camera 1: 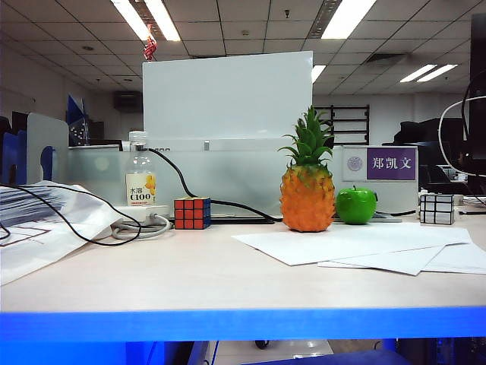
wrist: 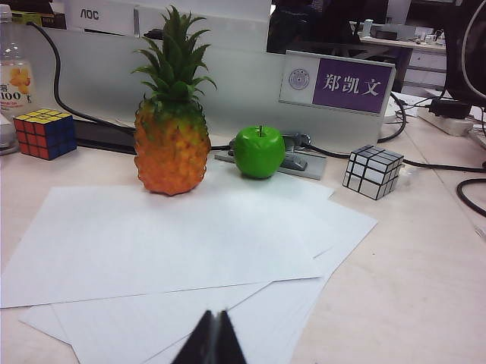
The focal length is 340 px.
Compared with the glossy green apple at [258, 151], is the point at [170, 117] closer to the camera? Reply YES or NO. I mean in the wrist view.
YES

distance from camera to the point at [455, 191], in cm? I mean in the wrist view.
About 55.4 cm

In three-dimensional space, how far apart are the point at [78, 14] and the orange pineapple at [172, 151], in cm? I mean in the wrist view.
About 68.4 cm

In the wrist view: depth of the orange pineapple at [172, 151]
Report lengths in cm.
About 42.7 cm

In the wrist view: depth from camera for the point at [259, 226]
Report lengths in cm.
About 41.8 cm

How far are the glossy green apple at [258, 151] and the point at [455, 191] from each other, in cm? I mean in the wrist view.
About 32.6 cm

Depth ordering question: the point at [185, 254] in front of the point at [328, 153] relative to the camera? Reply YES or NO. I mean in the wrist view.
YES

